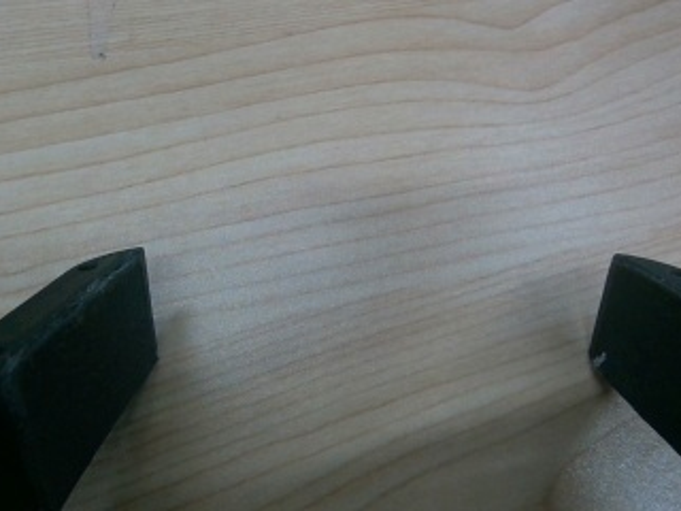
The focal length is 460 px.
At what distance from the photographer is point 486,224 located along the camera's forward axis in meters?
0.111

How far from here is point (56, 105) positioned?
123 millimetres

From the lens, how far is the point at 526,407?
0.307 feet

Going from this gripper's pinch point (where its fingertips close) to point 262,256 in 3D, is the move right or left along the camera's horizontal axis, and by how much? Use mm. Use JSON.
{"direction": "left", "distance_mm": 25}

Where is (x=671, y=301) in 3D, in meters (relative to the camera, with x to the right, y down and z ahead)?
(0.051, 0.007, 0.071)

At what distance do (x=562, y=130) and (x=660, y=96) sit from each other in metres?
0.033

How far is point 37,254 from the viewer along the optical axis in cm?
10.5

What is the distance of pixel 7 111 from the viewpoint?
12.2cm

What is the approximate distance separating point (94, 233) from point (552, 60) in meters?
0.133

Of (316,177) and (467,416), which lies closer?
(467,416)

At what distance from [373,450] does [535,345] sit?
41mm

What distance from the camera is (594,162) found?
0.119 meters

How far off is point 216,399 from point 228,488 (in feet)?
0.055

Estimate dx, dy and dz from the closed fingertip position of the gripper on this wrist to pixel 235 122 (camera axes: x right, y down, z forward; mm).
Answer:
(-35, -43, 8)

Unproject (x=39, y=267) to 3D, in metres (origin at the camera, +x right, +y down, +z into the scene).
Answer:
(-0.069, 0.003, 0.103)

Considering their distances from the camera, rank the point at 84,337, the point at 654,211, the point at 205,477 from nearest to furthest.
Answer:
1. the point at 84,337
2. the point at 205,477
3. the point at 654,211

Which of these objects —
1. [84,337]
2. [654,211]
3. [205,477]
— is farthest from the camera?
[654,211]

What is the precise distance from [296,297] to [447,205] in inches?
1.69

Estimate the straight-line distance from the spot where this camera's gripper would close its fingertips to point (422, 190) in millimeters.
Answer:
27

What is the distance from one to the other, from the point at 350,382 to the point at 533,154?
0.075 meters

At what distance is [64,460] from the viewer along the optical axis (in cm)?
6.2

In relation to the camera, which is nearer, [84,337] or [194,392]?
[84,337]

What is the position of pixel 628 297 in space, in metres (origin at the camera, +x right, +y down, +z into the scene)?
(0.049, 0.007, 0.079)

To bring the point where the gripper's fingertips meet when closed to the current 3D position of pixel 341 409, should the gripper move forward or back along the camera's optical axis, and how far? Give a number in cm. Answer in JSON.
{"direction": "back", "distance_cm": 2.1}

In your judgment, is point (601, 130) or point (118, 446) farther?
point (601, 130)

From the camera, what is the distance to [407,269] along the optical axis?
10.6cm

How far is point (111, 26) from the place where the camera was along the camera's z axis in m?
0.136
